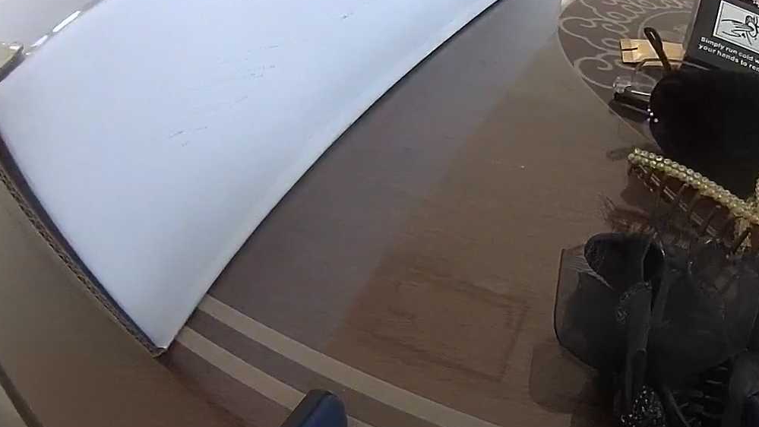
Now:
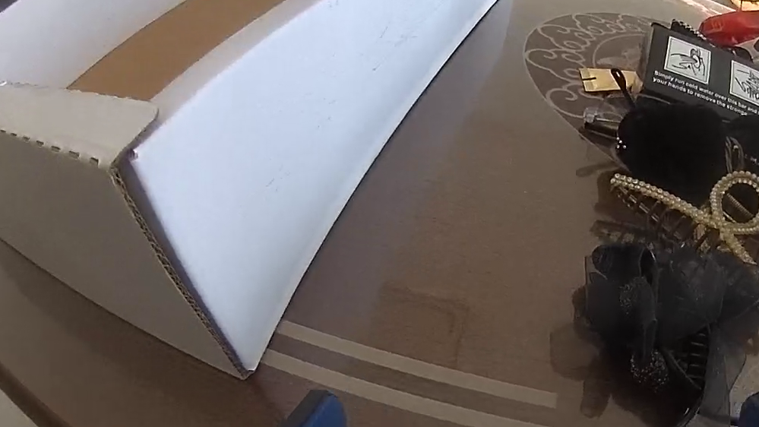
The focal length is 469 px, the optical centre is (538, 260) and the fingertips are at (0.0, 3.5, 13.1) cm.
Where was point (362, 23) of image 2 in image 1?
out of view
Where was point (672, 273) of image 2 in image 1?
[691, 279]
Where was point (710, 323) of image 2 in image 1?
[737, 353]
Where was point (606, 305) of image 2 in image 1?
[599, 317]
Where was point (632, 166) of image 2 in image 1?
[663, 142]
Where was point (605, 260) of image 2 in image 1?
[599, 256]
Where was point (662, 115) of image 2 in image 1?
[703, 81]
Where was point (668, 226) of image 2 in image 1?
[699, 219]
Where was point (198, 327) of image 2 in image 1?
[86, 292]
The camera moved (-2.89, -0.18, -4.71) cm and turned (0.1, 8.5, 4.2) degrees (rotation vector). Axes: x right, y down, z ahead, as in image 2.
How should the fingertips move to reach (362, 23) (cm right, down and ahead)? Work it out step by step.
In image 1: out of view, so can't triangulate
Depth by eye ≈ 15.2 cm
Right of the camera ≈ -6.7 cm
Down from the camera ≈ -9.0 cm
From the fingertips = (right, down, depth) - fingertips = (-6.7, -9.0, 15.2) - (0.0, 3.5, 13.1) = (-6.7, -12.5, 2.1) cm
Between the fingers? no
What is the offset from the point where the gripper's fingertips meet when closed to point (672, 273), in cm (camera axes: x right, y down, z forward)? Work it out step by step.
In image 1: (691, 279)
Lens distortion: small
Corrected for the turn = (691, 279) rotated by (-0.1, -8.5, -4.2) degrees = (618, 271)
Disparity in x = 618 - 672 = -54 px
Pixels from centre = 618 - 538 = 80 px
Depth = (focal length × move right - pixels from centre × move ahead) / disparity = (469 × (-2.89) - 80 × (-4.71)) / (-54) = (-1355.41 - (-376.8)) / (-54) = -978.61 / (-54) = 18.1 cm
Right of the camera = (x - centre x) × depth / focal length = (672 - 538) × 18.1 / 469 = 5.2 cm
Down from the camera = (y - centre y) × depth / focal length = (273 - 260) × 18.1 / 469 = 0.5 cm
From the fingertips = (right, down, depth) - fingertips = (5.2, 0.5, 18.1) - (0.0, 3.5, 13.1) = (5.2, -3.0, 5.0) cm
Between the fingers? no
